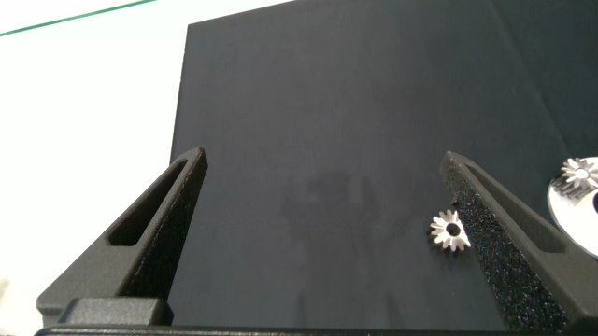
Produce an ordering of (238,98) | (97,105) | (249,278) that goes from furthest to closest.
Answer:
(97,105), (238,98), (249,278)

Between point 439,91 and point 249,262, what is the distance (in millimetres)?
396

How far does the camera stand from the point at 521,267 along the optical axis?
7.8 cm

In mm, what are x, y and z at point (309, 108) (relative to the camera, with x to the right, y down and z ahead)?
(19, -100, 516)

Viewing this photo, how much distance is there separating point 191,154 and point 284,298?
0.32 m

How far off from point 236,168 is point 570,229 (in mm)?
450

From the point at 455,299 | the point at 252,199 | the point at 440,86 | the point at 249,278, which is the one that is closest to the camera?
the point at 455,299

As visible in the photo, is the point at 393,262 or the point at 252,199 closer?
the point at 393,262

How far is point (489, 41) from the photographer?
20.34 inches

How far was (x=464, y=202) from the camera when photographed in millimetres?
108

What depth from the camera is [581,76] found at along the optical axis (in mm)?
457

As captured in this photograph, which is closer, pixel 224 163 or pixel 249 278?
pixel 249 278

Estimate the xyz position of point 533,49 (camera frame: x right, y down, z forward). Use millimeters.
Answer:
(386, -194, 493)

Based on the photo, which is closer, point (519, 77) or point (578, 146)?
point (578, 146)

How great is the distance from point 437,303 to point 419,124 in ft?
0.83

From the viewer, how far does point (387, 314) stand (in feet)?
1.18

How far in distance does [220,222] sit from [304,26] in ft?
1.38

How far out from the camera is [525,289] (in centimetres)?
7.7

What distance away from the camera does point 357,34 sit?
0.58 meters

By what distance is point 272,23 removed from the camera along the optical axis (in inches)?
24.79

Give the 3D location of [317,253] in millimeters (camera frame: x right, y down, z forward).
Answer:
(25, 115, 405)

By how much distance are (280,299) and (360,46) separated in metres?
0.45

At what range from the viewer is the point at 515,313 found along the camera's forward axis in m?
0.08
